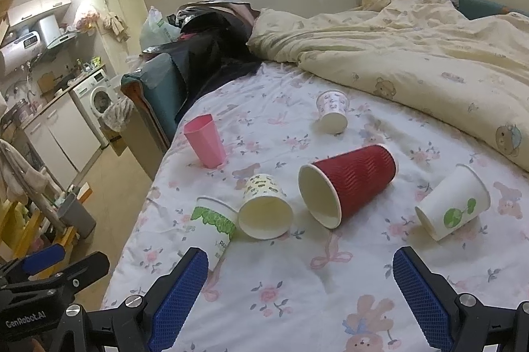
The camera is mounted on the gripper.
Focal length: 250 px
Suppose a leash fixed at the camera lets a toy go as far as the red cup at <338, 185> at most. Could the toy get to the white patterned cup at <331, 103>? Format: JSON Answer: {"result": "no"}
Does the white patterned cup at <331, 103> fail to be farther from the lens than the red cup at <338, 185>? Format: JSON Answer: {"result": "no"}
